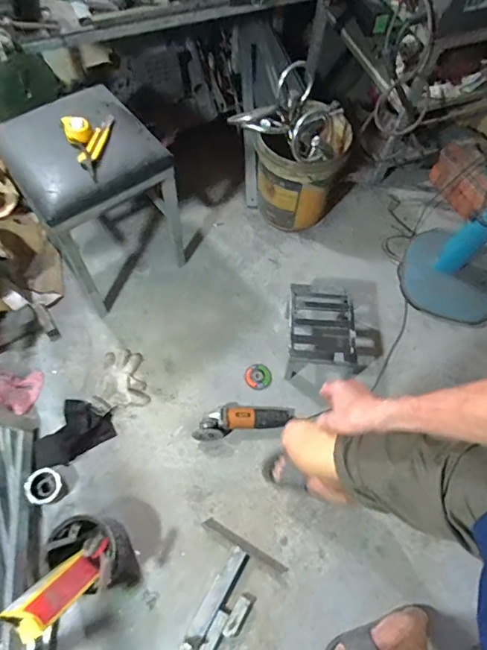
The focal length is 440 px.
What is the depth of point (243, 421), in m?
1.27
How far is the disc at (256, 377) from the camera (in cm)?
139.6
